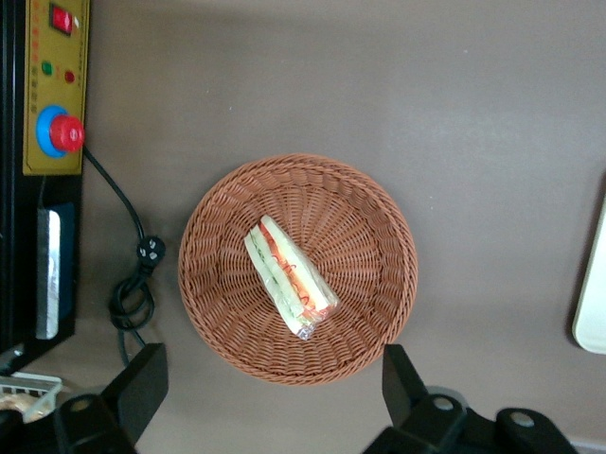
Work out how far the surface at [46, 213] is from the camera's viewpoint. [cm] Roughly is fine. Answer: 40 cm
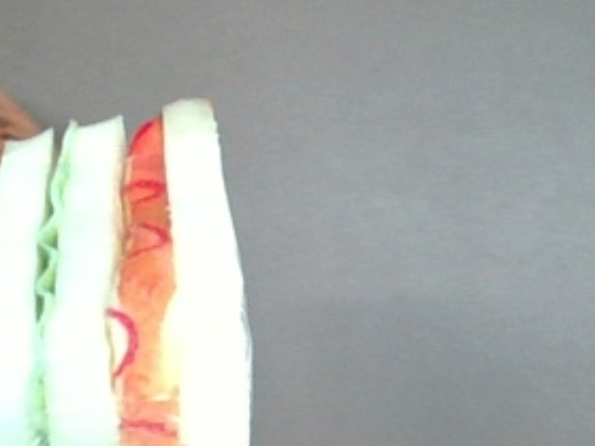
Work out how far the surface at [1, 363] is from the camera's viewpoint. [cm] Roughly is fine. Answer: 12 cm
